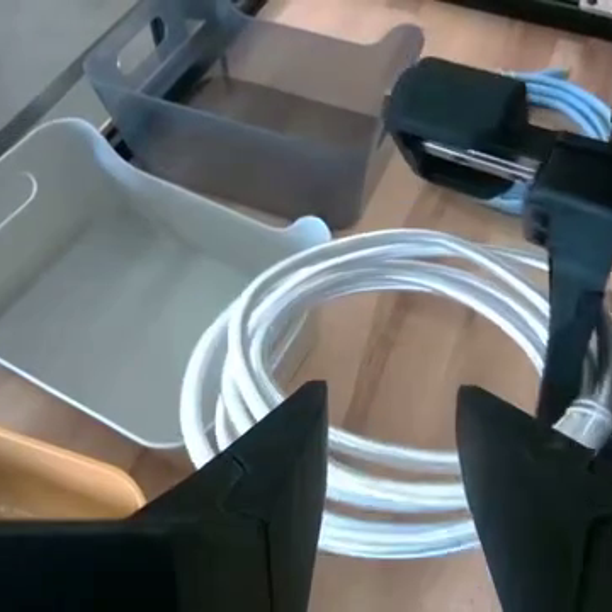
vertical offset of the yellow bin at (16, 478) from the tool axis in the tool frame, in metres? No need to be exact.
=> Moving 0.12 m down aligns it.
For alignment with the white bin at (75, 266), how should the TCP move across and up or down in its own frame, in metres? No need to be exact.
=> Go 0.19 m left and 0.04 m down.
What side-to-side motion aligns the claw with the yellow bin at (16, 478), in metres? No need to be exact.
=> Estimate: 0.18 m left.
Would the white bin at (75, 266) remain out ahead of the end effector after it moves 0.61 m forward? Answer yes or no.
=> no
